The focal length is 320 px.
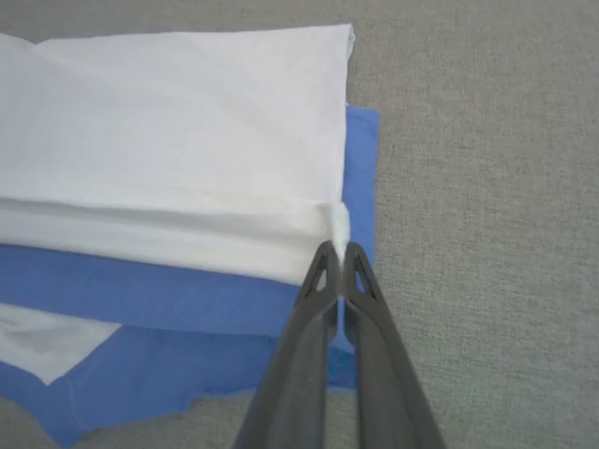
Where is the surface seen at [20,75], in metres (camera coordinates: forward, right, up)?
(0.225, -0.192, 0.103)

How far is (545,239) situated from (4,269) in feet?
0.90

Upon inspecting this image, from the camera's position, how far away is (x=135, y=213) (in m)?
0.16

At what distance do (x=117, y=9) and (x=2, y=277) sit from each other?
0.756ft

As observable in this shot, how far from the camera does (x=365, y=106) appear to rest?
0.595 ft

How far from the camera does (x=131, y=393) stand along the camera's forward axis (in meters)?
0.15

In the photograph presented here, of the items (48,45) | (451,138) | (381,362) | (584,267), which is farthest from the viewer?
(48,45)

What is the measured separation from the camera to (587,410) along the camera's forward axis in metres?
0.11

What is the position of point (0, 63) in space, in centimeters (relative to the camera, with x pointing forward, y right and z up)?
(23.3, -21.5, 11.6)

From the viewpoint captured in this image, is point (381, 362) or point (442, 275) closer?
point (381, 362)

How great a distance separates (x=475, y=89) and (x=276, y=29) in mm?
142

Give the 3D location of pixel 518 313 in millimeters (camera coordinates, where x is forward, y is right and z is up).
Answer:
(128, 95, -39)

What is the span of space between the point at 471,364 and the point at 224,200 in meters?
0.13

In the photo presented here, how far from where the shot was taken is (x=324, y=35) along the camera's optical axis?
7.53 inches

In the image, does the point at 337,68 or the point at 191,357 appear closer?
the point at 191,357

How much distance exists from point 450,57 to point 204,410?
0.769ft

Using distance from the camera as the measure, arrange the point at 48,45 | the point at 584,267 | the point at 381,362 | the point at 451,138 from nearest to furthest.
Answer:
the point at 381,362
the point at 584,267
the point at 451,138
the point at 48,45

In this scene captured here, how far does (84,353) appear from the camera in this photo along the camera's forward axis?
159 mm

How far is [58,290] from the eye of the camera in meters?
0.17

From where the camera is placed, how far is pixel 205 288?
152 mm

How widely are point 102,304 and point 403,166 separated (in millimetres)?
165

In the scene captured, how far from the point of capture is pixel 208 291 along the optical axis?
0.497 ft
